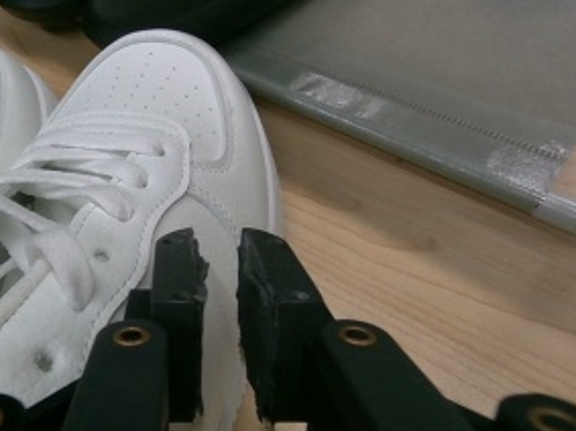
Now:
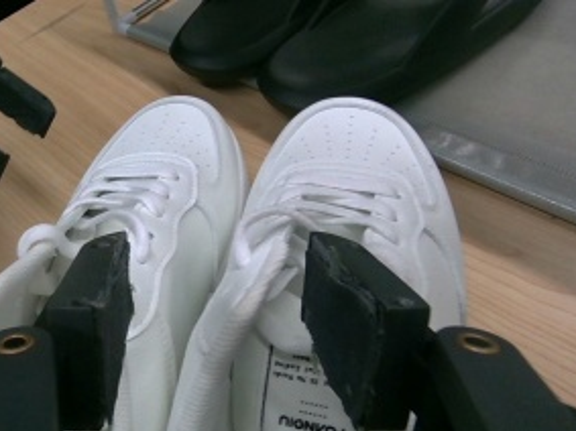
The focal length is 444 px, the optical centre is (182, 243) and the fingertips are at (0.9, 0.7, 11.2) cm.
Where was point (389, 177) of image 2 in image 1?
[163, 129]
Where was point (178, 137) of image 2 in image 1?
out of view
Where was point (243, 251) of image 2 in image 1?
out of view
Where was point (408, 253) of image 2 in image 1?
[138, 230]
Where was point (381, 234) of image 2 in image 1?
[102, 208]
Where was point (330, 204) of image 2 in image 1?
[69, 171]
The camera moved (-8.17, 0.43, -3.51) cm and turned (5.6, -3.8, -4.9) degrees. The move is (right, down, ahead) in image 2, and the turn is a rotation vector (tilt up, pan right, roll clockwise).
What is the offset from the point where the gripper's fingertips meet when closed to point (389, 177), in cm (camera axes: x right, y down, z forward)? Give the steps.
Same point in image 1: (163, 129)
Lens distortion: small
With the camera's turn undone = (163, 129) rotated by (-5.6, 3.8, 4.9) degrees = (200, 174)
Disparity in x = 200 - 389 = -189 px
Pixels from centre = 200 - 182 = 18 px
Depth = (focal length × move right - pixels from centre × move ahead) / disparity = (444 × (-8.17) - 18 × (-3.51)) / (-189) = (-3627.48 - (-63.18)) / (-189) = -3564.3 / (-189) = 18.9 cm
Right of the camera = (x - centre x) × depth / focal length = (389 - 182) × 18.9 / 444 = 8.8 cm
Down from the camera = (y - centre y) × depth / focal length = (177 - 243) × 18.9 / 444 = -2.8 cm
Offset = (right, down, depth) - fingertips = (8.8, -2.8, 18.9) - (0.9, 0.7, 11.2) = (7.9, -3.5, 7.7) cm
Between the fingers? no
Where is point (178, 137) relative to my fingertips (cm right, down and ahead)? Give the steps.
Same point in image 1: out of view, so can't triangulate
Estimated depth ≈ 24.0 cm
Right of the camera = (x - centre x) × depth / focal length = (178 - 182) × 24.0 / 444 = -0.2 cm
Down from the camera = (y - centre y) × depth / focal length = (137 - 243) × 24.0 / 444 = -5.7 cm
Offset = (right, down, depth) - fingertips = (-0.2, -5.7, 24.0) - (0.9, 0.7, 11.2) = (-1.1, -6.4, 12.8) cm
Between the fingers? no
